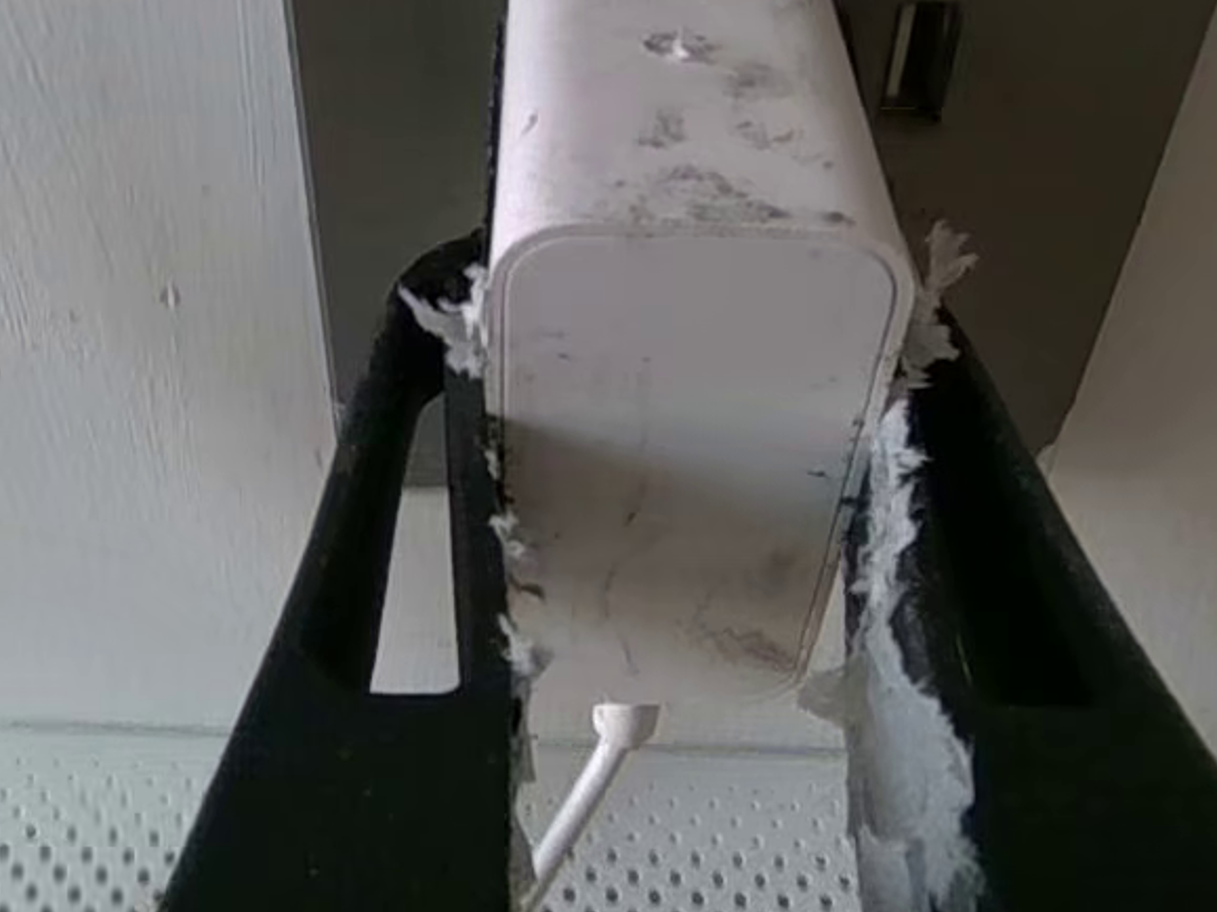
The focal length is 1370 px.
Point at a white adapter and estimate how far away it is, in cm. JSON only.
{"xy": [700, 265], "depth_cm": 9.2}
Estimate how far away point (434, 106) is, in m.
0.13
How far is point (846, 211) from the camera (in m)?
0.09
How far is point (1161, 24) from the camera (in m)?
0.13
